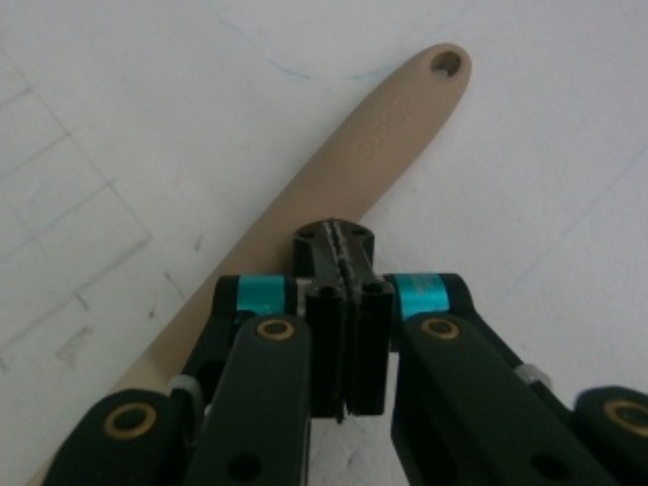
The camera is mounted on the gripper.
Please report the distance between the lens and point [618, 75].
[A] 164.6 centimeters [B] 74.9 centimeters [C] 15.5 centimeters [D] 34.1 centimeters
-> C
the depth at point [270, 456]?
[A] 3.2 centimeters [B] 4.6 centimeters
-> B
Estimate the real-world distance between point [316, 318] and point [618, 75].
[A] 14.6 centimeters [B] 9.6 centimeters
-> A
